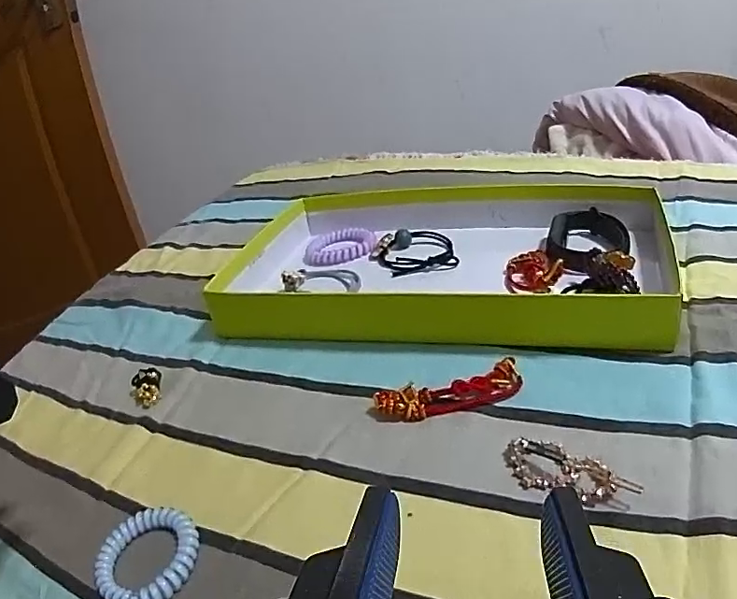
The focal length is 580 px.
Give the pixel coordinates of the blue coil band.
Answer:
[148, 560]

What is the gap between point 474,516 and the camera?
212 mm

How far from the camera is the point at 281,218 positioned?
1.468 feet

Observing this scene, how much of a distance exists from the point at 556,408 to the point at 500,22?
1333 millimetres

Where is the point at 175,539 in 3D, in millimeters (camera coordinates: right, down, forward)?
(-90, 103, 231)

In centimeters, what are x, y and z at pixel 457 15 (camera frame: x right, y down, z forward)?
(19.5, -71.8, 130.8)

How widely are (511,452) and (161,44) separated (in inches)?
55.80

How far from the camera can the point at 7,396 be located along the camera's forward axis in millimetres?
200

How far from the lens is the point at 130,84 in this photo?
1.344 m

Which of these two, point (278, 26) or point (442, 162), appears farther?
point (278, 26)

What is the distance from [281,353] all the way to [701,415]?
9.20 inches

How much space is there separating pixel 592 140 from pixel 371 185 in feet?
1.231

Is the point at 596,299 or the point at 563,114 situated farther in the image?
the point at 563,114

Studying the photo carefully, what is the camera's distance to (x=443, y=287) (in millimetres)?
362

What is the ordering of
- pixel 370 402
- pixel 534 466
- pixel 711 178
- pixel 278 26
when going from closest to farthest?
pixel 534 466
pixel 370 402
pixel 711 178
pixel 278 26

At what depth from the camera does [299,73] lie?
1.366 meters

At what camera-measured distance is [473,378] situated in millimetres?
271

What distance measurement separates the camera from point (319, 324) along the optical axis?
0.332 metres
